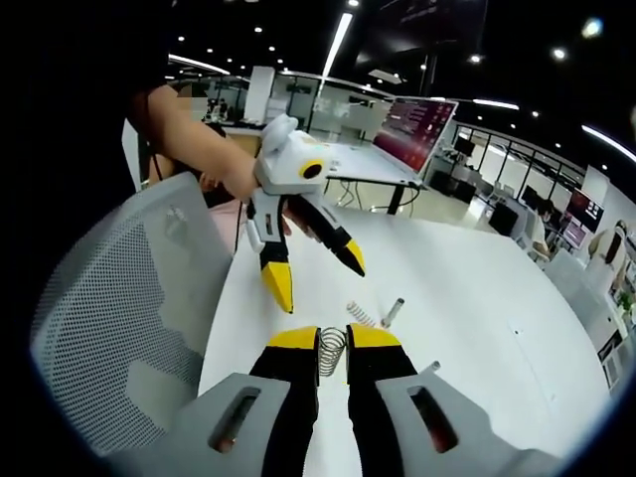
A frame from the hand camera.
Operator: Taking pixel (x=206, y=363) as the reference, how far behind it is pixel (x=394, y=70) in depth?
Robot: About 3773 millimeters.
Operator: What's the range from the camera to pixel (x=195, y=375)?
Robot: Roughly 191 millimeters.
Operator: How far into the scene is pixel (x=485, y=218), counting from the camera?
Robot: 3986 millimeters or so.
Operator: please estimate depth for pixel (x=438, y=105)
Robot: Around 429 millimeters.
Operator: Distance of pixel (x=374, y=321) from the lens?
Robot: Maybe 300 millimeters.
